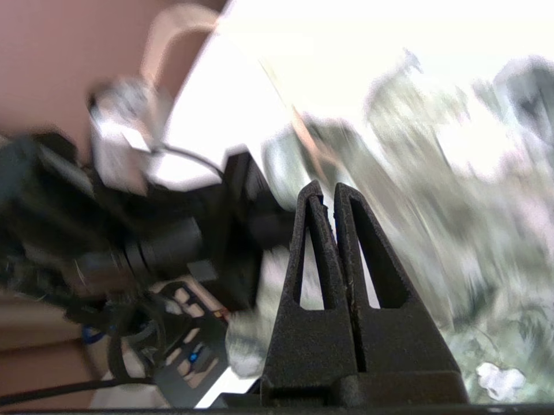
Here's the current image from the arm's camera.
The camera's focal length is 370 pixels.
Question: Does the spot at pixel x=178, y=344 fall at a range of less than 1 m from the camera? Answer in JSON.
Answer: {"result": true}

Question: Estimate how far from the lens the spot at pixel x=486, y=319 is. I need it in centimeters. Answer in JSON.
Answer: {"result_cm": 40.3}

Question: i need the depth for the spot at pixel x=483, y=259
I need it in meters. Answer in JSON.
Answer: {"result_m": 0.389}

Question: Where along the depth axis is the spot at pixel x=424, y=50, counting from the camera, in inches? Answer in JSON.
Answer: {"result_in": 20.3}

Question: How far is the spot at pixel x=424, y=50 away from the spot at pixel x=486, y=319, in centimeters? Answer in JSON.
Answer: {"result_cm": 37.4}

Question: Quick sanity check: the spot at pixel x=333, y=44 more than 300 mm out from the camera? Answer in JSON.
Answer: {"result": true}

